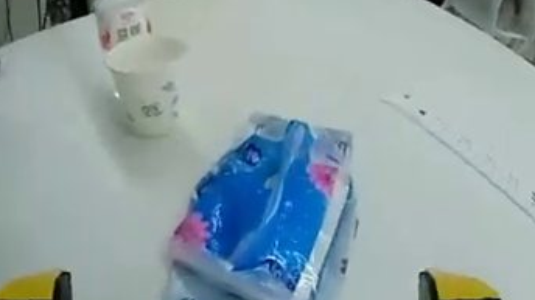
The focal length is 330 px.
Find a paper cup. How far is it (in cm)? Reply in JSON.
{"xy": [142, 64], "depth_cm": 27.1}
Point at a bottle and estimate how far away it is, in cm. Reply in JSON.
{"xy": [118, 2], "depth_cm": 28.3}
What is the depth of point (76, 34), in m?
0.47
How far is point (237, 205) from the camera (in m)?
0.24
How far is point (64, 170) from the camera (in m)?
0.28
